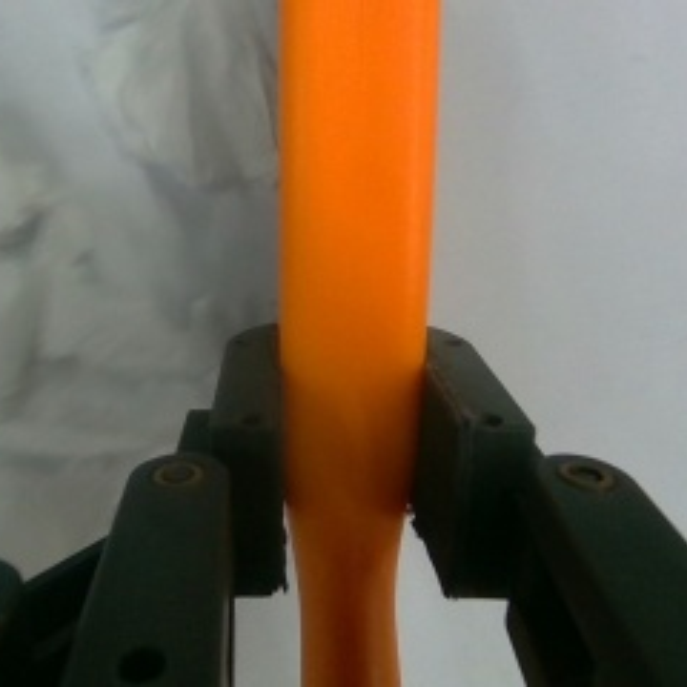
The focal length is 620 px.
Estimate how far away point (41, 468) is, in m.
0.143
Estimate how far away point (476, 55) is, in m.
0.160
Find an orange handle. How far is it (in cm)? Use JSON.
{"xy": [359, 44], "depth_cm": 7.9}
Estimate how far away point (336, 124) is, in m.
0.082
